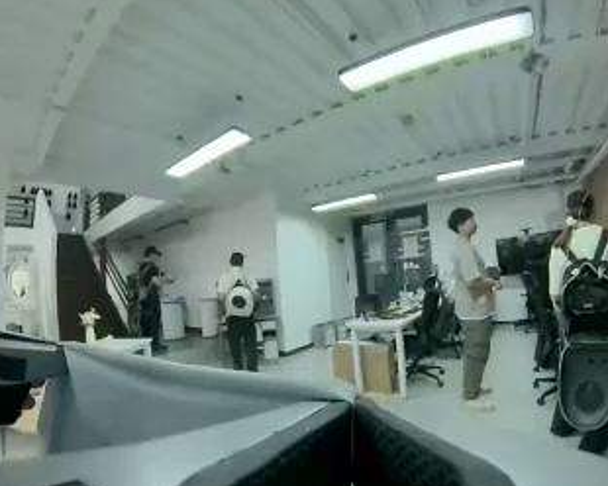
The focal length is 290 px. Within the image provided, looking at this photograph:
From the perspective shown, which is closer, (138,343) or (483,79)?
(483,79)

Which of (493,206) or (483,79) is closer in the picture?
(483,79)

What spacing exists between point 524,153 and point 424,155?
1.398 m

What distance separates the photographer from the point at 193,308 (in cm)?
570.5

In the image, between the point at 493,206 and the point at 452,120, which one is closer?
the point at 452,120

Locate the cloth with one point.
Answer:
(122, 388)

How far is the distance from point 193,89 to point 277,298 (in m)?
3.242

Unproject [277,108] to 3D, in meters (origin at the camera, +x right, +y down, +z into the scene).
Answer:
(-0.278, -1.286, 2.753)

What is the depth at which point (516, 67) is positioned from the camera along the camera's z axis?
1.892 m

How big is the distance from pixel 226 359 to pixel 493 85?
15.847 feet

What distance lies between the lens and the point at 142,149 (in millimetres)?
3310

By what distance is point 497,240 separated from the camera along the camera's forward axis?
4.476 m

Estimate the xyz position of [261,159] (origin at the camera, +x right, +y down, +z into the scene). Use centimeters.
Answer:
(-56.8, -109.5, 388.7)

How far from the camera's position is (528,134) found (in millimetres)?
3004

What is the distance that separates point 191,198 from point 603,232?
5.499m

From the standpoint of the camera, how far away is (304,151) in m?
3.746

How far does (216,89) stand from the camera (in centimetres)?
239.3

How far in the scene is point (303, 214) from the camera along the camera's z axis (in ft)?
17.656
